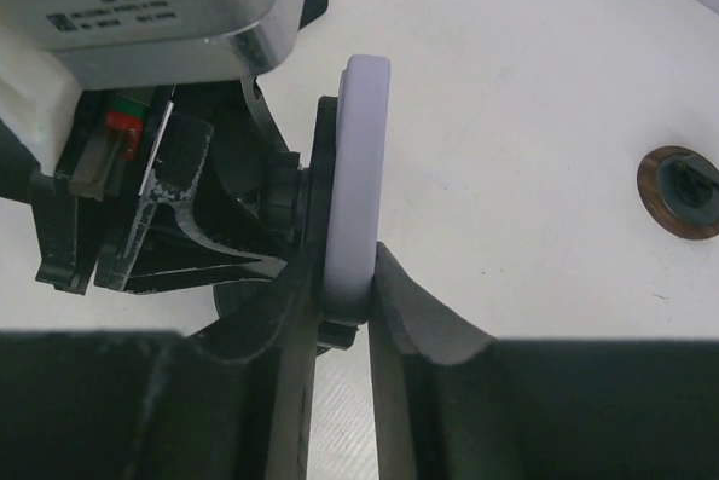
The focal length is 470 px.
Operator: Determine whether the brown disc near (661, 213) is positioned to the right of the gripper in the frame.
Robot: Yes
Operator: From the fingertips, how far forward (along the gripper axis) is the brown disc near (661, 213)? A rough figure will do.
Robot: 7 inches
